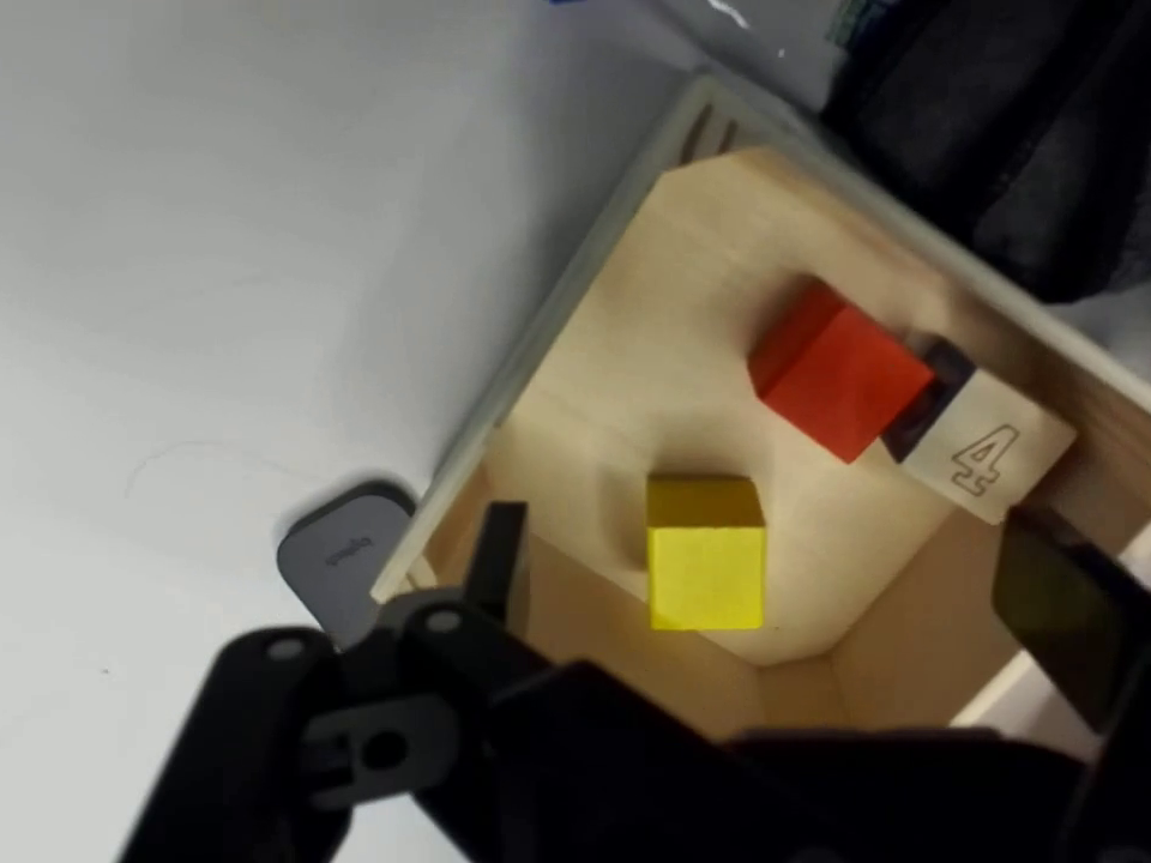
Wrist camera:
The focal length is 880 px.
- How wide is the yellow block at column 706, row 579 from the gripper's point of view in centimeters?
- 3.0 centimetres
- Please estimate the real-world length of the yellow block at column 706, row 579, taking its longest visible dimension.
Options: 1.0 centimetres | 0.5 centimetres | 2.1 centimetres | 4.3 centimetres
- 4.3 centimetres
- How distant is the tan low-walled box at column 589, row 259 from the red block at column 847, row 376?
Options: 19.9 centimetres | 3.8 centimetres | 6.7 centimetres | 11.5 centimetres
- 6.7 centimetres
